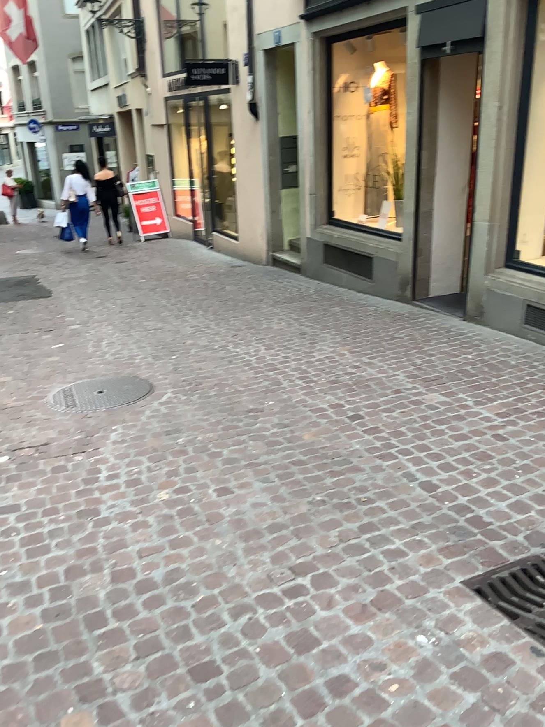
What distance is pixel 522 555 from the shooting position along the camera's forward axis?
250 centimetres

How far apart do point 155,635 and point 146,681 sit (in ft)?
0.64

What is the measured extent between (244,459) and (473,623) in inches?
59.8

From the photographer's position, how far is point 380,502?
2900 mm

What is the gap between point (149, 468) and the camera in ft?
10.9

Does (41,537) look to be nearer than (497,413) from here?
Yes

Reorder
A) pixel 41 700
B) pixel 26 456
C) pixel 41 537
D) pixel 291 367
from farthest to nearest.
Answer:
1. pixel 291 367
2. pixel 26 456
3. pixel 41 537
4. pixel 41 700

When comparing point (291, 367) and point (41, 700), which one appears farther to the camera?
point (291, 367)

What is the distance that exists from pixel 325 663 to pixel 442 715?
0.37m

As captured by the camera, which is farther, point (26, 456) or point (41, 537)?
point (26, 456)

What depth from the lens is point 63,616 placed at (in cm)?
226

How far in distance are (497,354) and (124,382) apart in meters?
2.65

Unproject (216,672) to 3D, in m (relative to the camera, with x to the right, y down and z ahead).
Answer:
(-0.17, 0.94, 1.99)

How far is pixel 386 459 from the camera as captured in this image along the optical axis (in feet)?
10.8

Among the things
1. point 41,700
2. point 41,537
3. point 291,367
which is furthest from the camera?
point 291,367

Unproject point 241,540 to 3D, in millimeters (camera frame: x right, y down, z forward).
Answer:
(-124, 717, 2664)

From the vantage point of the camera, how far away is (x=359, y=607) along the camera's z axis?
2244mm

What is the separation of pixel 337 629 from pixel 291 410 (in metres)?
1.95

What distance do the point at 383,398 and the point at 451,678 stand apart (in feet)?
7.52

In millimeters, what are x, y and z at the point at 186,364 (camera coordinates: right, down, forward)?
(-652, 6, 4965)

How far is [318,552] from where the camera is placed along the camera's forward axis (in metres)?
2.56

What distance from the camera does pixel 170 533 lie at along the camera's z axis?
2.73m

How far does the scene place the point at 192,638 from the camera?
2134mm
